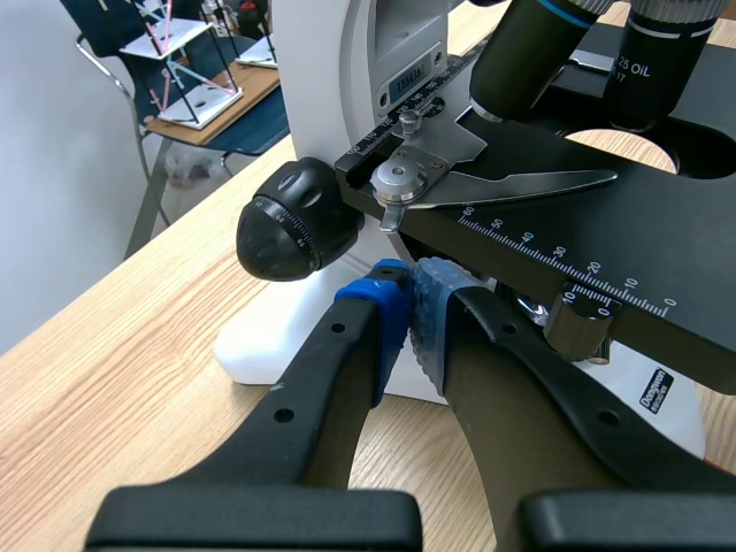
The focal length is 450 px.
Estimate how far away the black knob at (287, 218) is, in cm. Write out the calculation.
Real span ≈ 4.9 cm
Opposite edges: (264, 183), (320, 268)
Span in pixels = √((320 - 264)² + (268 - 183)²) = 102 px
Distance from the camera = focal length × real span / span in pixels = 450 × 4.9 / 102 = 21.6 cm
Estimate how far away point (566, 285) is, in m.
0.12
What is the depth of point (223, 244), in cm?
40.7
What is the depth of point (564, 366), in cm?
8.0
